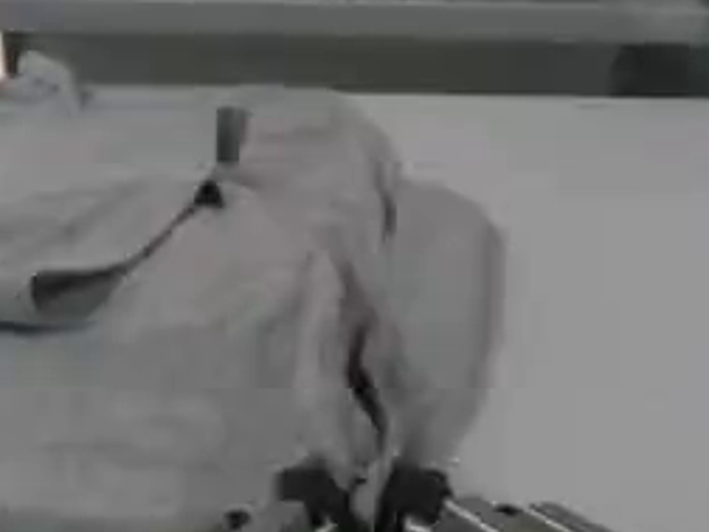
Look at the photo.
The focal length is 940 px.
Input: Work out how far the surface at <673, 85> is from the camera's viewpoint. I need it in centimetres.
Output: 127.0 cm or so.
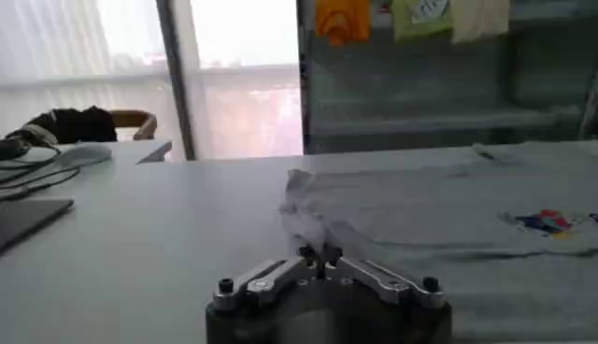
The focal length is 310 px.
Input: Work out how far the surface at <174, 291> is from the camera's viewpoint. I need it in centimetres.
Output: 27.5 cm or so.
